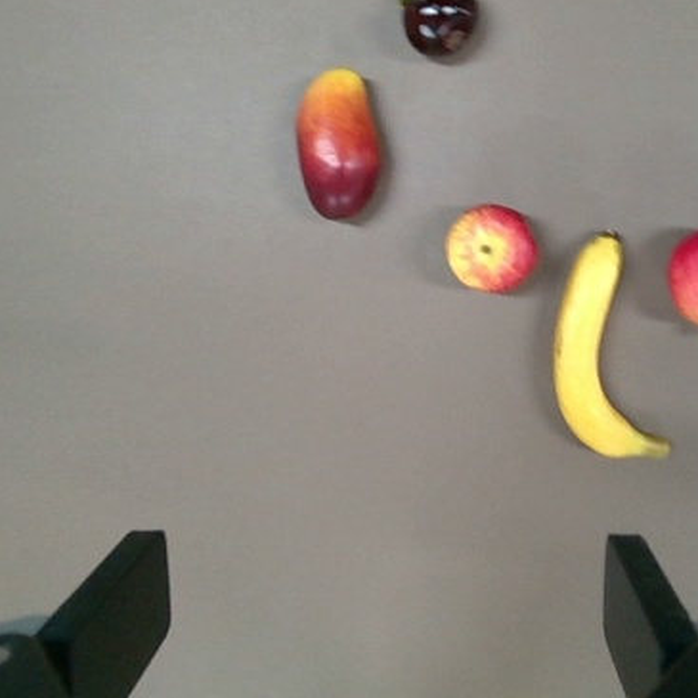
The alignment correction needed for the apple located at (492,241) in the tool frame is 5.5 centimeters right and 6.6 centimeters up.
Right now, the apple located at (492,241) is 41.9 centimeters from the gripper tips.
